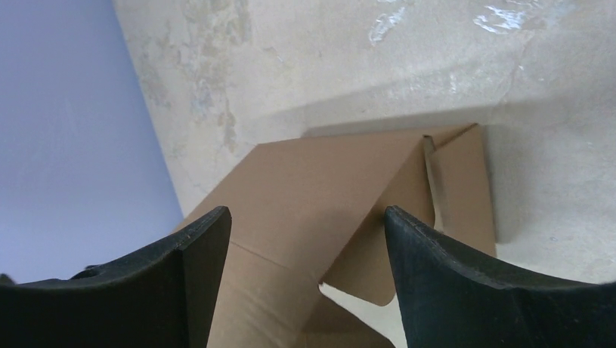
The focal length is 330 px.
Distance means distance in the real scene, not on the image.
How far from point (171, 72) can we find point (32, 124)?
0.284 meters

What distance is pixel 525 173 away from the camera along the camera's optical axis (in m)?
0.193

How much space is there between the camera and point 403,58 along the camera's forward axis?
8.89 inches

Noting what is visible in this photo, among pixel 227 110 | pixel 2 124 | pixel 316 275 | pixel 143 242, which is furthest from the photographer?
pixel 143 242

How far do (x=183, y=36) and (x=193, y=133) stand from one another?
14.0cm

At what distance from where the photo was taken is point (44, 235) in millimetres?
576

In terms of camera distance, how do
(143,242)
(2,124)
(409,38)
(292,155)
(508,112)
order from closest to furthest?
(508,112) < (409,38) < (292,155) < (2,124) < (143,242)

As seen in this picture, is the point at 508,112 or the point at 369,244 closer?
the point at 369,244

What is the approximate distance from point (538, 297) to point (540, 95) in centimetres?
16.8

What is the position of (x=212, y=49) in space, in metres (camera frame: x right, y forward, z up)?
(-0.116, 0.396, 0.150)

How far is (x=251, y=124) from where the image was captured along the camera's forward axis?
0.387 meters

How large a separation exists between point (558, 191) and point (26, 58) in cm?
75.4

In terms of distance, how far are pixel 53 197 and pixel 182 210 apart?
222 mm

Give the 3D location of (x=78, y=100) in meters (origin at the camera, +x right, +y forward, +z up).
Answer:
(-0.424, 0.605, 0.135)

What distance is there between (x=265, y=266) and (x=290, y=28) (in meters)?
0.221

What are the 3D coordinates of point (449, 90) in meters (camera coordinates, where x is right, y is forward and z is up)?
(0.091, 0.210, 0.054)

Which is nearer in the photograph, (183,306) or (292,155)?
(183,306)

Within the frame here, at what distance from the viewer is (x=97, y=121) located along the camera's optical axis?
2.046ft

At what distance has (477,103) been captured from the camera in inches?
7.89

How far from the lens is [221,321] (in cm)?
14.6

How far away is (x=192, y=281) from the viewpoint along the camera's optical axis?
0.331 ft

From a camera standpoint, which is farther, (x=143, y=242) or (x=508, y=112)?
(x=143, y=242)

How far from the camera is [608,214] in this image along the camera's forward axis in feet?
0.560
